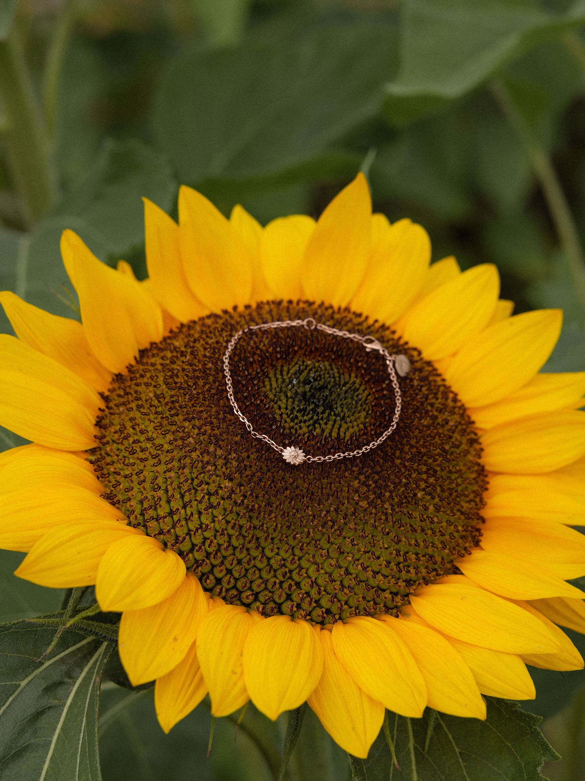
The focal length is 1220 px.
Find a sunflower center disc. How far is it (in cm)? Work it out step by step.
Location: (274, 498)
Endpoints: (106, 407), (480, 520)
Size in pixels = √((480 - 106)² + (520 - 407)²) = 391 px
Physical size ≈ 12.5 cm
Distance = focal length · physical size / size in pixels = 1220 · 12.5 / 391 = 39.0 cm
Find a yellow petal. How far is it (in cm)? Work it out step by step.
Location: (482, 619)
Endpoints: (412, 596), (557, 646)
Size in pixels = √((557 - 412)² + (646 - 596)²) = 153 px
Physical size ≈ 4.6 cm
Distance = focal length · physical size / size in pixels = 1220 · 4.6 / 153 = 36.7 cm
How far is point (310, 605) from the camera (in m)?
0.367
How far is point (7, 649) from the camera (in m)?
0.362
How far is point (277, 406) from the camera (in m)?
0.405
